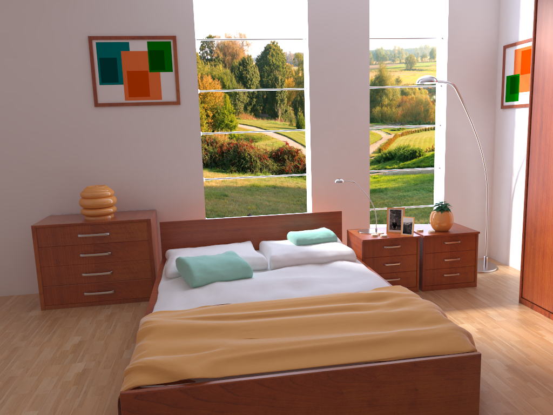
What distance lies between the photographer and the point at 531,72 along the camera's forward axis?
3.02 metres

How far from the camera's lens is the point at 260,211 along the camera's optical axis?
613 centimetres

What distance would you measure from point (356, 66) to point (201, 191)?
163 cm

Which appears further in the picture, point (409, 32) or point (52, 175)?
point (409, 32)

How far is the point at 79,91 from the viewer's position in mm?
3627

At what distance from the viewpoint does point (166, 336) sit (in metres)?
2.16

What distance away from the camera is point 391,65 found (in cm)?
585

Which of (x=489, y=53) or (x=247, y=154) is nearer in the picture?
(x=489, y=53)

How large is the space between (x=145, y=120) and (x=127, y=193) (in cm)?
59

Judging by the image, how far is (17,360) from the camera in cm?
268

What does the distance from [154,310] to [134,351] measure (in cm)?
48

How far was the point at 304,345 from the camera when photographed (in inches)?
79.0

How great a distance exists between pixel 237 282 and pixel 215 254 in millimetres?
492

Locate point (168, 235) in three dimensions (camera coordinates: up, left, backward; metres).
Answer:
(-0.22, 0.82, -3.65)

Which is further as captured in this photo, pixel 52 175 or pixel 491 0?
pixel 491 0

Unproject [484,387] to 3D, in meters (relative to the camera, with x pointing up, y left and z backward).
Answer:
(-0.84, -0.98, -2.25)

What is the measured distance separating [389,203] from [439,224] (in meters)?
2.59

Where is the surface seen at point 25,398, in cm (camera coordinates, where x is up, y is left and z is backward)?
(-91, 120, -229)

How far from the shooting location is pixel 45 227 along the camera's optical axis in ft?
11.0

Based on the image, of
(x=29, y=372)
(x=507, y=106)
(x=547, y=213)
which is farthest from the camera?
(x=507, y=106)

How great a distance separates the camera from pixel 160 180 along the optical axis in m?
3.82

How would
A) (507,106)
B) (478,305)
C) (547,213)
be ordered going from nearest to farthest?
(547,213)
(478,305)
(507,106)

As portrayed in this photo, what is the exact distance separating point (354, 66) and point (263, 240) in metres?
1.61
